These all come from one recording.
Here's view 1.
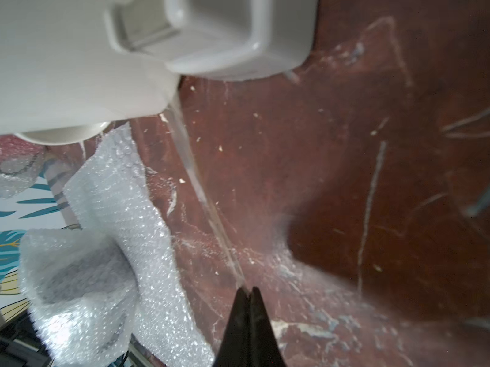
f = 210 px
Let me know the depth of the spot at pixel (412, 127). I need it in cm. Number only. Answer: 5.8
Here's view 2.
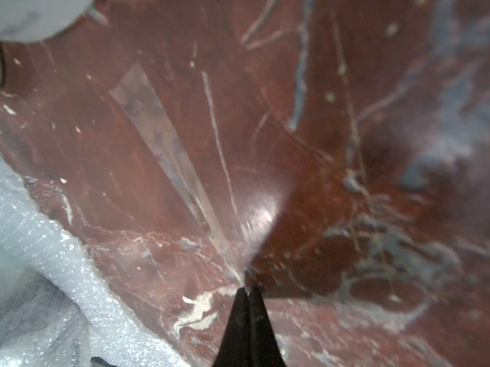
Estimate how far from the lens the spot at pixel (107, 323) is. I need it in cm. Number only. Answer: 24.8
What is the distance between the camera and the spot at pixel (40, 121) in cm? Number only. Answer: 10.2
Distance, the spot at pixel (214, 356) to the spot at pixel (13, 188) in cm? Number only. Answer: 19.6
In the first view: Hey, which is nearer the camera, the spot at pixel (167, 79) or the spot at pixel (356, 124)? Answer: spot at pixel (356, 124)
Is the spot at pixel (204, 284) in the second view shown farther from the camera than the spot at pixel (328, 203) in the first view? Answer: Yes
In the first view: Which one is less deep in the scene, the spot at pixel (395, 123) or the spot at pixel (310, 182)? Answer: spot at pixel (395, 123)
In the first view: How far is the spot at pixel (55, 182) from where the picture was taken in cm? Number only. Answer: 53.2
